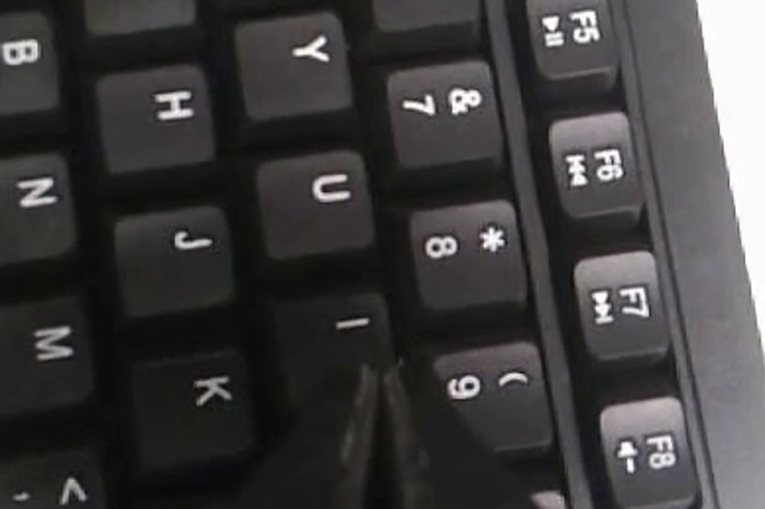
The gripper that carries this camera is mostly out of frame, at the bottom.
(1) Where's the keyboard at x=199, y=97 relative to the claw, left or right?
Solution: Left, judging by the image.
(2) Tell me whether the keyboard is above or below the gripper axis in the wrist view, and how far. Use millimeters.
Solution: It's 43 mm up.
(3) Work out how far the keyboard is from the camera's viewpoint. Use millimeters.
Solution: Looks like 129 mm.
